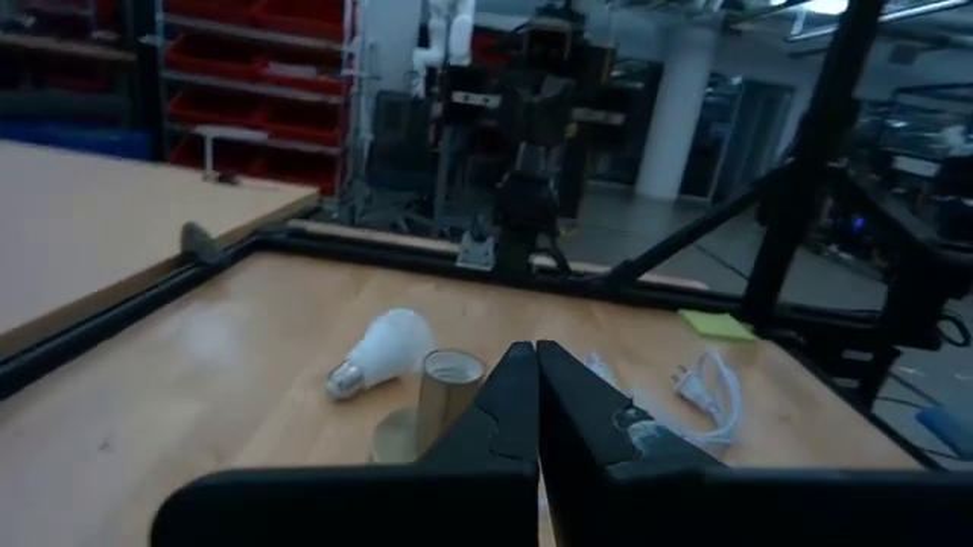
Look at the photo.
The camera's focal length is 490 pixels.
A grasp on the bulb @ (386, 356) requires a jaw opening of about 4.5cm.
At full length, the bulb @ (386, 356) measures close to 8.0cm.
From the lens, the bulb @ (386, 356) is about 40.9cm away.
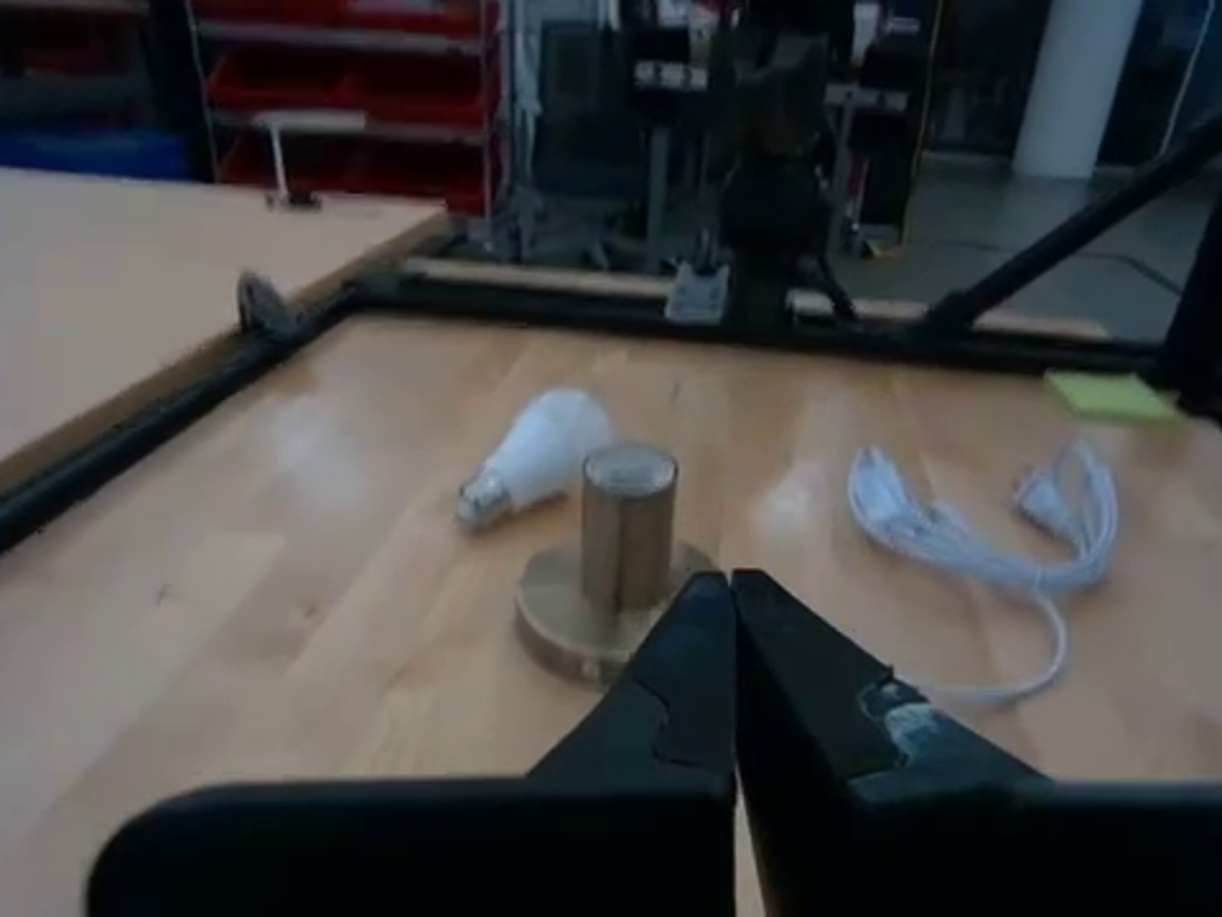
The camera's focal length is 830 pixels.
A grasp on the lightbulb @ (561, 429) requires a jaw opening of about 4.2cm.
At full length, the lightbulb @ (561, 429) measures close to 10.0cm.
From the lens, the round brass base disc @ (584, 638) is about 35.0cm away.
